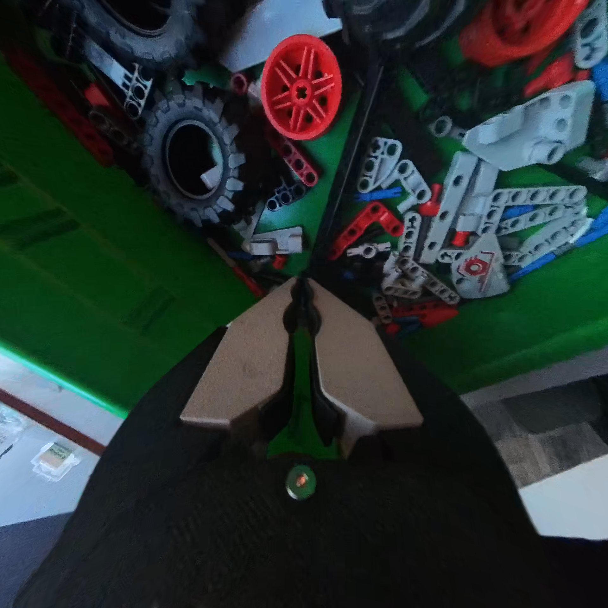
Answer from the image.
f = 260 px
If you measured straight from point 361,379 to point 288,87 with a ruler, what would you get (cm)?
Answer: roughly 11.3 cm
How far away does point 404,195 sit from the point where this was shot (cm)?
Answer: roughly 13.1 cm
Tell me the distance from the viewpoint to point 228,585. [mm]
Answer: roughly 38 mm
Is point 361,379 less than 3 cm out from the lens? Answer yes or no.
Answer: no
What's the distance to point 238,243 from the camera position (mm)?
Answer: roughly 157 mm
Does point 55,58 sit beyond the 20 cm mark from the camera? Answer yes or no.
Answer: no
